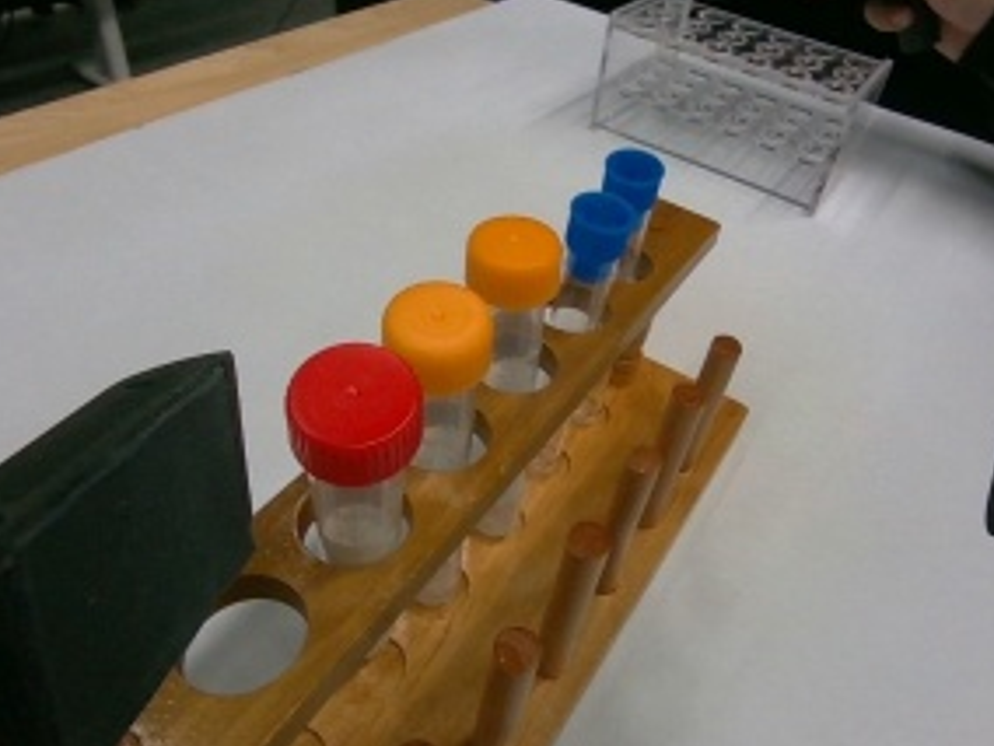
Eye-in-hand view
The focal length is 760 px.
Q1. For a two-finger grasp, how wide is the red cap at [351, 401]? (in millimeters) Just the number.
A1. 20

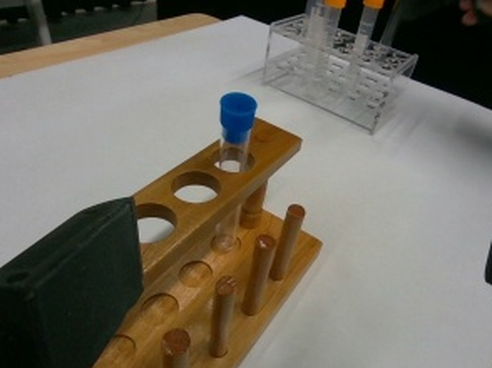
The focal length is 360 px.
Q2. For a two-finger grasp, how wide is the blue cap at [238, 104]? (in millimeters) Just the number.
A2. 14

